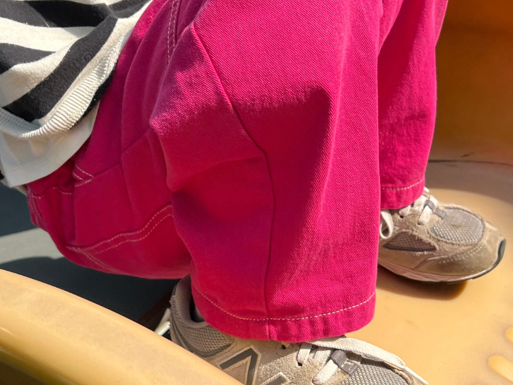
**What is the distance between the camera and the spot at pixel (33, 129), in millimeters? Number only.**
527

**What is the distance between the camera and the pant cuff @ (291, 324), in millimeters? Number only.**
501

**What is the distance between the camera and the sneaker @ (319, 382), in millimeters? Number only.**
527

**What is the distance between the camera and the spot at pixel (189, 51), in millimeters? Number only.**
440

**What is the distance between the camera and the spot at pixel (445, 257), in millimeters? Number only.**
659

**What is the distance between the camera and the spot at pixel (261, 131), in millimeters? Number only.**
444

